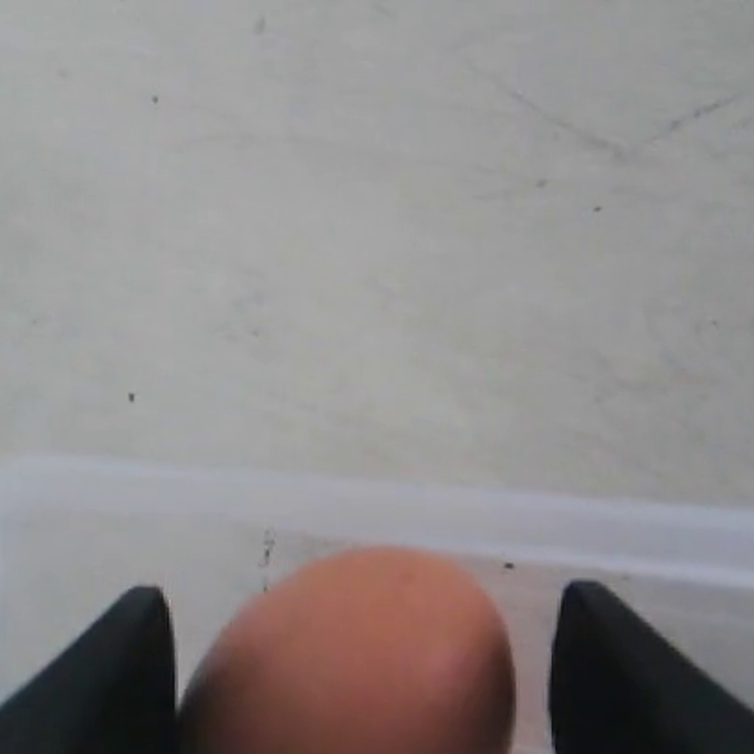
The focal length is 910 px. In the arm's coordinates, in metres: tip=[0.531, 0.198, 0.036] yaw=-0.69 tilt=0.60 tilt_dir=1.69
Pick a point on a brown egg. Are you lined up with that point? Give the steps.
Brown egg: at (346, 715)
Spot straight below the gripper: (359, 647)
Gap right in the picture ~ 0.005 m
Gap up in the picture ~ -0.005 m
Picture right, in the arm's axes = (cos(yaw), sin(yaw)) = (cos(-0.69), sin(-0.69)) = (0.771, -0.637)
Picture up, in the arm's axes = (-sin(yaw), cos(yaw)) = (0.637, 0.771)
Move = gap right * picture right + gap up * picture up = 0.005 * (0.771, -0.637) + (-0.005) * (0.637, 0.771) = (0.001, -0.007) m
Goal = tip + move = (0.531, 0.198) + (0.001, -0.007) = (0.532, 0.191) m
Length of the move = sqrt(0.001**2 + (-0.007)**2) = 0.007 m
Lined up (within 0.02 m)? 0.007 < 0.02, so yes
